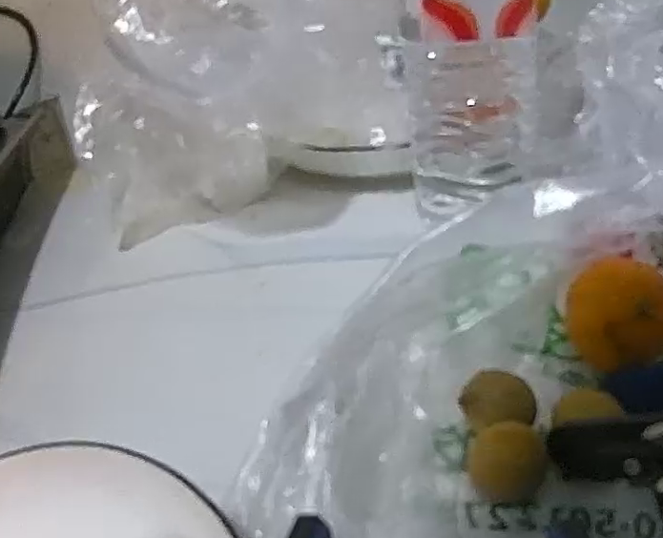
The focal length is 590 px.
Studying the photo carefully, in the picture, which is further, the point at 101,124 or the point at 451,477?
the point at 101,124

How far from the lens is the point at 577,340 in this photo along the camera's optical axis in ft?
0.660

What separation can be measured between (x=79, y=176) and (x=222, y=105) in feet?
0.971

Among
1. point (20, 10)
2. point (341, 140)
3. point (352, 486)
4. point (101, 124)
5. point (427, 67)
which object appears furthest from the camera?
point (20, 10)

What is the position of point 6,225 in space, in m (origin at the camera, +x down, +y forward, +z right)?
(-0.049, 0.442, -0.277)

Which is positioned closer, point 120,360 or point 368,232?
point 120,360

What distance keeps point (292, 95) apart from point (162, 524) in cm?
22.3

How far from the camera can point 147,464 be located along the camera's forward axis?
0.547ft

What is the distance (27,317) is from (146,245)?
8.9 centimetres

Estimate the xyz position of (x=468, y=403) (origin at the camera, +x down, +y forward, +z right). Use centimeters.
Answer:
(4.4, 18.5, 4.5)

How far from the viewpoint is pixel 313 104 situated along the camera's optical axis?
1.066ft

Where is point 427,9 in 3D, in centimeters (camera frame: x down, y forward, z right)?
(-11.8, 24.2, 3.8)

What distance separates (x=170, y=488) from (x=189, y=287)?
0.164 metres

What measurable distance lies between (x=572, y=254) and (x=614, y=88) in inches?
3.20

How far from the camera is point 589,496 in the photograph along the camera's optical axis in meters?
0.164

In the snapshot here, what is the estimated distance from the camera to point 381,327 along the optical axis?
7.81 inches

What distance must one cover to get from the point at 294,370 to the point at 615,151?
0.548 feet

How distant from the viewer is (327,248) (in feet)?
1.055

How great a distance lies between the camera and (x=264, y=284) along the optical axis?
301 mm

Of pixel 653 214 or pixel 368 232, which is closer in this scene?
pixel 653 214

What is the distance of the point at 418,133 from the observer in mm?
289

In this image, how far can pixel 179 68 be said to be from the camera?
0.893ft

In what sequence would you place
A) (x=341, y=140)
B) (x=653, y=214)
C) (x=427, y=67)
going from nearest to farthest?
(x=653, y=214), (x=427, y=67), (x=341, y=140)
